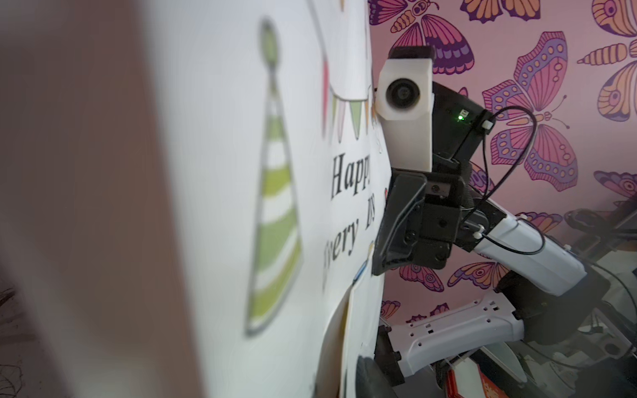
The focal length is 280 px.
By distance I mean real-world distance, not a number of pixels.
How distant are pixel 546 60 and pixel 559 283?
428 millimetres

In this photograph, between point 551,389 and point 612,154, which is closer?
point 612,154

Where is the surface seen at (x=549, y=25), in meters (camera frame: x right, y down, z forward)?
(0.439, -0.308, 0.556)

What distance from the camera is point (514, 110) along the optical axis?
594 mm

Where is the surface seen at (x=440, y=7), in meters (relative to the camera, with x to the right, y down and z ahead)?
(0.250, -0.369, 0.603)

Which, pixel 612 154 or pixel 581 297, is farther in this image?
pixel 612 154

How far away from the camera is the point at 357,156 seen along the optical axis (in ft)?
0.32

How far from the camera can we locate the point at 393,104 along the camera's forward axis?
0.20m

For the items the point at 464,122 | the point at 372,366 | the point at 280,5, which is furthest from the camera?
the point at 464,122

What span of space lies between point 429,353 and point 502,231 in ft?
0.73

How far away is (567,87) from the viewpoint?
56.3 cm

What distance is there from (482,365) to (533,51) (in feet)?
2.73

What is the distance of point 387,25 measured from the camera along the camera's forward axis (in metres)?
0.64

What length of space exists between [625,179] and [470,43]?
39.3 centimetres

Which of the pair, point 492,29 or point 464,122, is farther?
point 492,29

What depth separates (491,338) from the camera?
41.4 centimetres

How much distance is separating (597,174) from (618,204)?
0.07 meters

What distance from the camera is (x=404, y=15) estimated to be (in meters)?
0.62

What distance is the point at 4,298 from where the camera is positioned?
0.33 metres

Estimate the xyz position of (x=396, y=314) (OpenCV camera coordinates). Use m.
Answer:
(0.210, 0.297, 0.757)

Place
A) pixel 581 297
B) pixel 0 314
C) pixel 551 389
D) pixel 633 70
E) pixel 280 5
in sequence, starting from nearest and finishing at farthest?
pixel 280 5, pixel 0 314, pixel 581 297, pixel 633 70, pixel 551 389

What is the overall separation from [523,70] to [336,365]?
0.71 metres

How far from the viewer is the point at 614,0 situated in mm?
522
